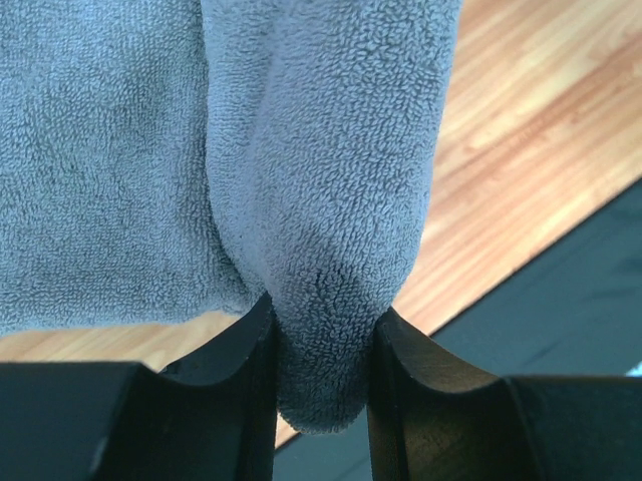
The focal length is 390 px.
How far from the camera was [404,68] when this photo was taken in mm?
84

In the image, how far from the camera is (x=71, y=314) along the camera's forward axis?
143 millimetres

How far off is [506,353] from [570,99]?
0.140m

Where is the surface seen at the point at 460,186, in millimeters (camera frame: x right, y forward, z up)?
(65, 190, 28)

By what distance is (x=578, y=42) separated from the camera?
18.4 centimetres

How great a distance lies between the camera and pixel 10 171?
127mm

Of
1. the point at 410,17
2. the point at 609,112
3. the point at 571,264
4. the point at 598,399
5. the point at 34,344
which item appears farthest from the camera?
the point at 571,264

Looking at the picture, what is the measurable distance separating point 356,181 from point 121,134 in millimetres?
93

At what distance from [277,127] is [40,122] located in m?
0.087

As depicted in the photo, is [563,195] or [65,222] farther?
[563,195]

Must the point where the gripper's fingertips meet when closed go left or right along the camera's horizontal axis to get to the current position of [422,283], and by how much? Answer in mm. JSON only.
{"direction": "right", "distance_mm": 50}

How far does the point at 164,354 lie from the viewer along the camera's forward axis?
176 mm

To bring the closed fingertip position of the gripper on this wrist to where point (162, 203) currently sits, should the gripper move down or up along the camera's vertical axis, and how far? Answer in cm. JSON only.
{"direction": "up", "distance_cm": 3.4}

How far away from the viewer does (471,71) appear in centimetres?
17.5

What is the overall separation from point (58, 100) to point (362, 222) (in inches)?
4.35

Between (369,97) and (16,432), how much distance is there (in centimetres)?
8.0

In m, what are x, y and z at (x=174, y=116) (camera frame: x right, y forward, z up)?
(-0.054, 0.137, 0.044)

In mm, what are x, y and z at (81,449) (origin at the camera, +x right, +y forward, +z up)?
(-19, 29, -16)

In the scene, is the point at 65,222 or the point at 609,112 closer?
the point at 65,222

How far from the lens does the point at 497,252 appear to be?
207 mm

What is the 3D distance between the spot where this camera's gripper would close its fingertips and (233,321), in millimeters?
54

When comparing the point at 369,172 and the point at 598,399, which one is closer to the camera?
the point at 598,399

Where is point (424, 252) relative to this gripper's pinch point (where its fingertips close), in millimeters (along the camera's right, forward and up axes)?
(50, 47, 16)

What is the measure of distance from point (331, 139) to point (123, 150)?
86 millimetres

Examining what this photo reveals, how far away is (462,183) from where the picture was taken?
19.0 cm

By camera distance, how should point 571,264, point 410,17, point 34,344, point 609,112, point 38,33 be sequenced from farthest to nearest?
point 571,264
point 609,112
point 34,344
point 38,33
point 410,17

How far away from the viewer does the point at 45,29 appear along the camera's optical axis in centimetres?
12.3
